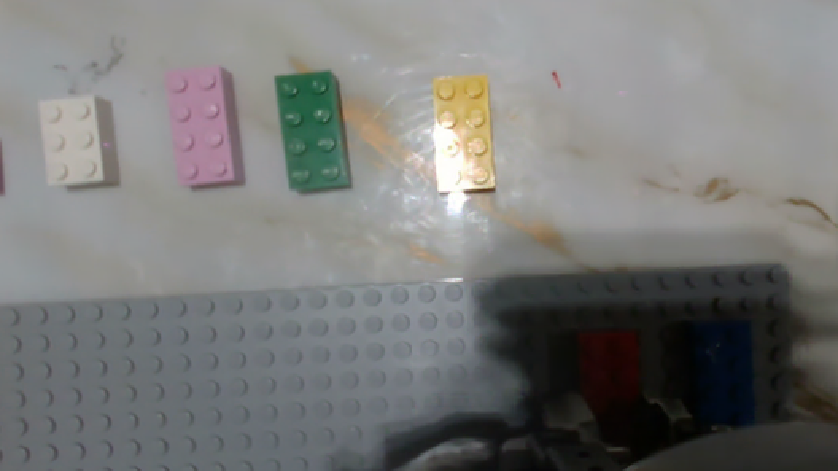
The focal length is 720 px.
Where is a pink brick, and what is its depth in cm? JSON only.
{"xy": [201, 96], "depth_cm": 20.3}
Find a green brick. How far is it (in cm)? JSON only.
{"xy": [307, 91], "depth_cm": 20.3}
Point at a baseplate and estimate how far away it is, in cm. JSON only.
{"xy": [177, 416], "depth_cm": 21.1}
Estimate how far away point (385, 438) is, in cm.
21.3
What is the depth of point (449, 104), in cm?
20.5
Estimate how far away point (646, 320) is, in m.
0.214
